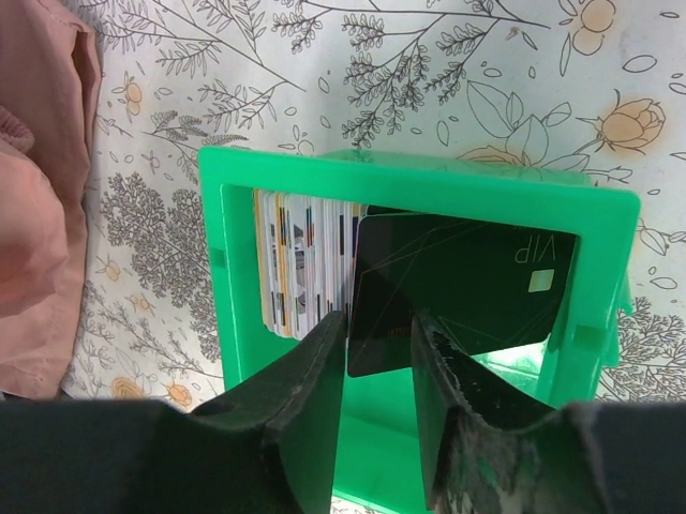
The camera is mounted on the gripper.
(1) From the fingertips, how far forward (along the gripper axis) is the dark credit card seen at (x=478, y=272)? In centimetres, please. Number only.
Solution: 0.6
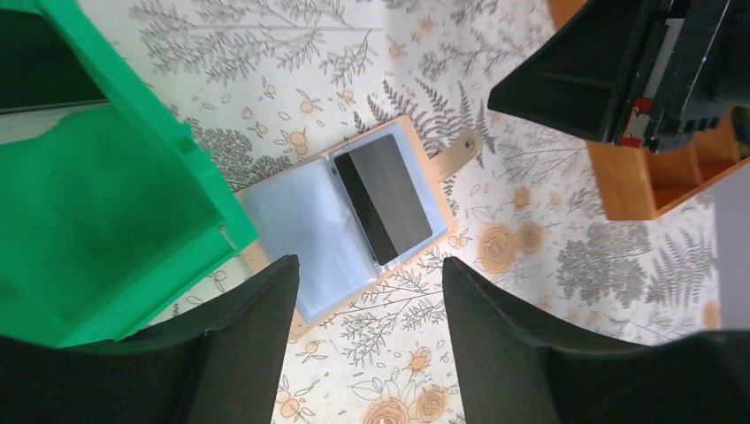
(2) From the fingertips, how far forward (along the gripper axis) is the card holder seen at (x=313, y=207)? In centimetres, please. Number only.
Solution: 9.1
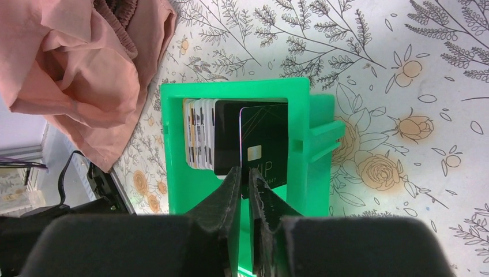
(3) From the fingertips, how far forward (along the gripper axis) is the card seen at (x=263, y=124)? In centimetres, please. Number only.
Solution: 2.0
